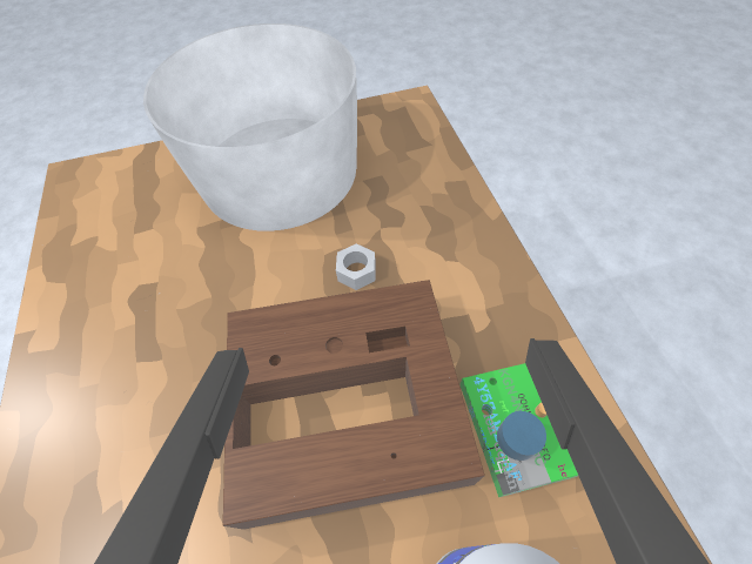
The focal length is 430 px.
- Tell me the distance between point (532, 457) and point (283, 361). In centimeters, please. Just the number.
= 20.9
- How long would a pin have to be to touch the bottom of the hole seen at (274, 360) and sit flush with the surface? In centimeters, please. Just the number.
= 0.7
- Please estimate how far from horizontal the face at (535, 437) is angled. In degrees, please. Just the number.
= 0
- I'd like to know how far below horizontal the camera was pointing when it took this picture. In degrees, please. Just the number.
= 57
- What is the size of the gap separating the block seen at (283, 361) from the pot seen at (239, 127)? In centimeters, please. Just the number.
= 12.1
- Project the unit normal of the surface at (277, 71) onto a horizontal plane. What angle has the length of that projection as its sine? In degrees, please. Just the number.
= 86
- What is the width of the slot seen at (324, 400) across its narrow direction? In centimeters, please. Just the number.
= 4.7
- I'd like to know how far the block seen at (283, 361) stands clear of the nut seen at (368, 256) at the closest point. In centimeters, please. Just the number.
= 3.0
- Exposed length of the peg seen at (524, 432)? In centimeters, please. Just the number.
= 2.1
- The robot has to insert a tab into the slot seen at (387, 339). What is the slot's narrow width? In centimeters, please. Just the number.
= 1.8
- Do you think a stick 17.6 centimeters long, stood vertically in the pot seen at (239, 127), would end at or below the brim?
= No.
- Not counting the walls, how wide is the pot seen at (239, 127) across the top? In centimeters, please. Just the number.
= 20.7
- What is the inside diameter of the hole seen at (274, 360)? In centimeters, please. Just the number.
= 1.0
